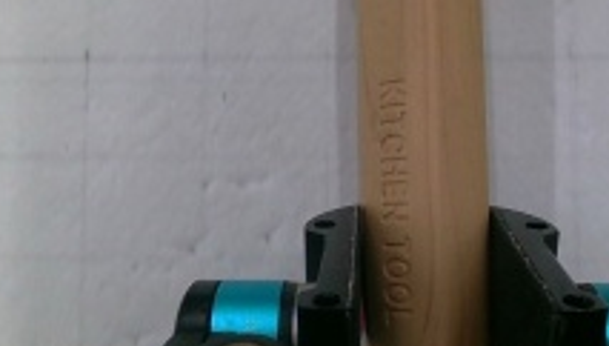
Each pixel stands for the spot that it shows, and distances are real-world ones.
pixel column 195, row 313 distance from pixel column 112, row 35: 3 inches
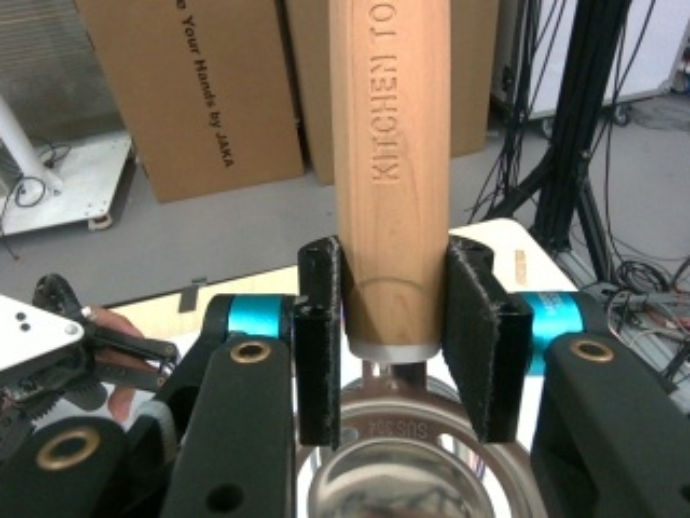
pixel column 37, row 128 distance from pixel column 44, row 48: 16 inches
